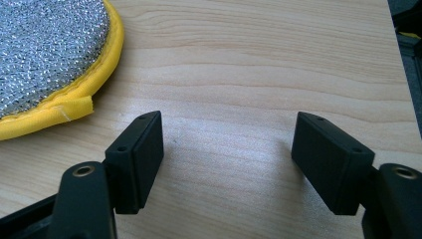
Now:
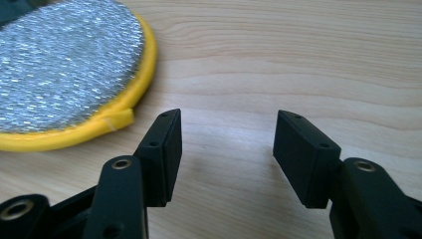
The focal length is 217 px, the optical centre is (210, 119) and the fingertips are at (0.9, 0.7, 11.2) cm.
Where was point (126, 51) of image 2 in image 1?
[87, 31]
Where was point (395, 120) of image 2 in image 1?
[368, 114]
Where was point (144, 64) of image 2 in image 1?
[108, 48]
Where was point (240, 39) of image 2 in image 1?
[215, 30]
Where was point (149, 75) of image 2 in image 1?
[114, 61]
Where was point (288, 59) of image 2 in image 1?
[264, 52]
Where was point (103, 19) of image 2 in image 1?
out of view
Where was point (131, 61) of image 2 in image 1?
[93, 42]
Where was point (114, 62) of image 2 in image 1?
[72, 42]
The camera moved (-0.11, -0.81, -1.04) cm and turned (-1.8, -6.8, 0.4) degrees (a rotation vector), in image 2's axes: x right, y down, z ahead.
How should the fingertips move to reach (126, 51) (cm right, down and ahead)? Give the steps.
Match in image 1: (87, 31)
Lens distortion: small
Without the rotation = (87, 31) rotated by (1.8, 6.8, -0.4) degrees = (117, 29)
Parallax in y = 29 − 51 = -22 px
Pixels from centre = 29 − 119 = -90 px
Depth = (focal length × move down − pixels from centre × move ahead) ÷ parallax = (217 × (-0.81) − (-90) × (-1.04)) ÷ (-22) = (-175.77 − 93.6) ÷ (-22) = -269.37 ÷ (-22) = 12.2 cm
Right of the camera = (x − centre x) × depth ÷ focal length = (126 − 210) × 12.2 ÷ 217 = -4.7 cm
Down from the camera = (y − centre y) × depth ÷ focal length = (51 − 119) × 12.2 ÷ 217 = -3.8 cm
From the fingertips = (right, down, depth) − fingertips = (-4.7, -3.8, 12.2) − (0.9, 0.7, 11.2) = (-5.6, -4.5, 1.0) cm
Is that point where the fingertips would close? no
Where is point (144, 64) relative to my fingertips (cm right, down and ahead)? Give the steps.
Match in image 1: (108, 48)
Lens distortion: small
Without the rotation = (108, 48) rotated by (1.8, 6.8, -0.4) degrees = (137, 45)
Parallax in y = 45 − 64 = -19 px
Pixels from centre = 45 − 119 = -74 px
Depth = (focal length × move down − pixels from centre × move ahead) ÷ parallax = (217 × (-0.81) − (-74) × (-1.04)) ÷ (-19) = (-175.77 − 76.96) ÷ (-19) = -252.73 ÷ (-19) = 13.3 cm
Right of the camera = (x − centre x) × depth ÷ focal length = (144 − 210) × 13.3 ÷ 217 = -4.0 cm
Down from the camera = (y − centre y) × depth ÷ focal length = (64 − 119) × 13.3 ÷ 217 = -3.4 cm
From the fingertips = (right, down, depth) − fingertips = (-4.0, -3.4, 13.3) − (0.9, 0.7, 11.2) = (-4.9, -4.1, 2.1) cm
Is that point where the fingertips would close? no
